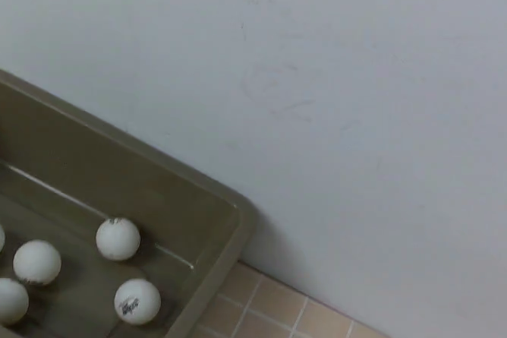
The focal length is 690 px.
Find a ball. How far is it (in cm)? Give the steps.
Position in the image: (136, 296)
Endpoints: (114, 301), (160, 301)
Size in the image = 160 - 114 = 46 px
True size ~ 3.9 cm
Distance from the camera = focal length * true size / size in the image = 690 * 3.9 / 46 = 58.5 cm
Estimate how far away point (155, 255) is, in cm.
65.3
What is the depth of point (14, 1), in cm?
56.0
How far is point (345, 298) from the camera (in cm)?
64.1
